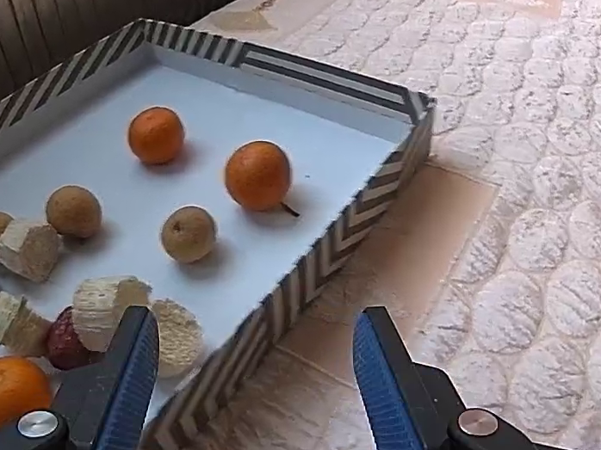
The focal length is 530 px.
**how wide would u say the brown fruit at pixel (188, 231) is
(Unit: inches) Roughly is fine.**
1

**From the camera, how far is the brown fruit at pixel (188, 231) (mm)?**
224

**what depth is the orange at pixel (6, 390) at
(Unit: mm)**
165

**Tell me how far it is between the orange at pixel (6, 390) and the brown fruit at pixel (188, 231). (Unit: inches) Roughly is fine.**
4

